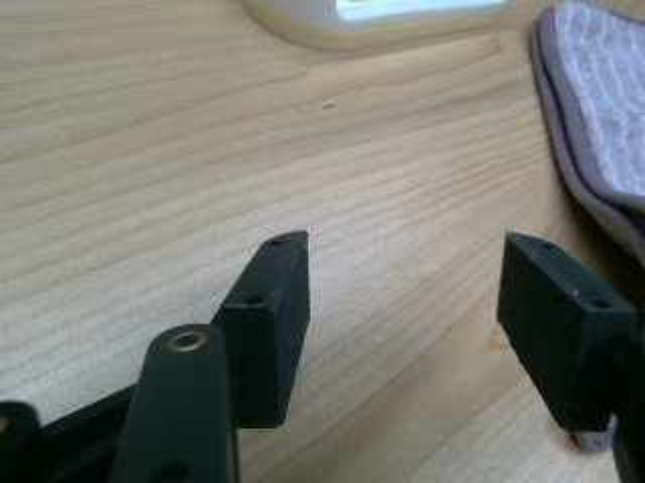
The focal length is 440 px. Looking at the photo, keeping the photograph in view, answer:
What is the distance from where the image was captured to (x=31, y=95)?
0.15 metres

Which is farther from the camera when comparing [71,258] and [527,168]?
[527,168]

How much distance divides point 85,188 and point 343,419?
0.318 feet

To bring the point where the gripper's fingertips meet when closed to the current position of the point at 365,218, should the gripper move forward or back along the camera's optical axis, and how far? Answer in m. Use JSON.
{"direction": "forward", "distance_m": 0.038}

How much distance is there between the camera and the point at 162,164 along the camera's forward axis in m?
0.14

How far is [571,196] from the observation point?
18.8 cm

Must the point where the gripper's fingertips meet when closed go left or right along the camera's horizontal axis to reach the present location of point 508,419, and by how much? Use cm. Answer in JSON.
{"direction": "right", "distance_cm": 3.5}

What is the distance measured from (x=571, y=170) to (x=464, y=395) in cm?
12.6

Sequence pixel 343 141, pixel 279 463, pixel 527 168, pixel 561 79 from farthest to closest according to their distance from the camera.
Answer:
1. pixel 561 79
2. pixel 527 168
3. pixel 343 141
4. pixel 279 463

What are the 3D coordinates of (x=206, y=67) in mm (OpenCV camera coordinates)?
(-44, -67, 173)

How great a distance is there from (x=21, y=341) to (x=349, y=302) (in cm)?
8.1

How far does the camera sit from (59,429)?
0.06 metres

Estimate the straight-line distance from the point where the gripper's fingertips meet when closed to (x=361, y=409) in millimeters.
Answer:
39

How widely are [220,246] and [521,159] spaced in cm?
13.9

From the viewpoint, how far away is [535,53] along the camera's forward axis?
0.25 m

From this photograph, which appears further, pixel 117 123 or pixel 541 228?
pixel 541 228

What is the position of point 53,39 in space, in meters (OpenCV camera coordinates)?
(-0.094, -0.071, 0.163)

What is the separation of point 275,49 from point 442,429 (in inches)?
6.40

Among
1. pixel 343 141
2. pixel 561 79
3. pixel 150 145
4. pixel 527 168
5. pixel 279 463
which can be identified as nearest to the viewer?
pixel 279 463

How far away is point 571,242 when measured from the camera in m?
0.17

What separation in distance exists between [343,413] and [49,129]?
0.12 meters

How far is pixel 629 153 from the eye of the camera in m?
0.20

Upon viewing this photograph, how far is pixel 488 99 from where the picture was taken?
0.21 meters

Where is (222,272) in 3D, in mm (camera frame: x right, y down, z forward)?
(-28, 9, 127)

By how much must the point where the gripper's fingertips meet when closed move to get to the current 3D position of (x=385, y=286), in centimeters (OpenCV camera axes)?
(0.0, 0.7, 2.5)

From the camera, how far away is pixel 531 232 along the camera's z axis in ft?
0.55

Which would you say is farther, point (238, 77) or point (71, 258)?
point (238, 77)
